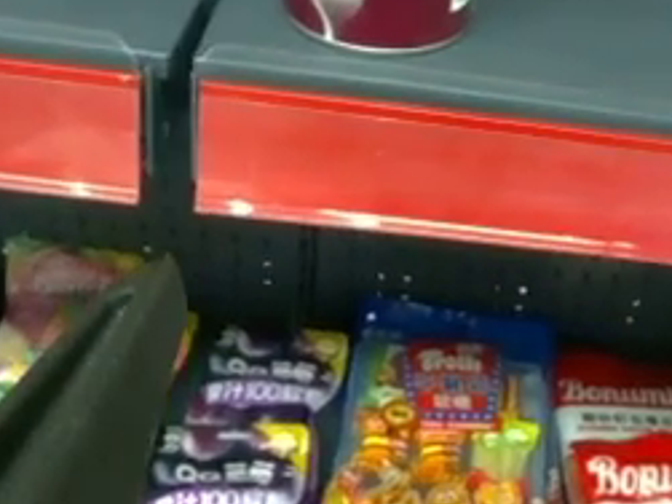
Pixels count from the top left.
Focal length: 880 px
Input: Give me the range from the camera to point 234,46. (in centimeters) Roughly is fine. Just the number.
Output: 28
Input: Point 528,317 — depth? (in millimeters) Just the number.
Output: 732
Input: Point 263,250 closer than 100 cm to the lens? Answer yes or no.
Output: yes
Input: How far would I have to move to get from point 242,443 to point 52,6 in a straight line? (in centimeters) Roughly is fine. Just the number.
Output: 42
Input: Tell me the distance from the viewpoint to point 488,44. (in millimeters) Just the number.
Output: 304
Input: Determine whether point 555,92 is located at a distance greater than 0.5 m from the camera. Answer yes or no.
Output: no
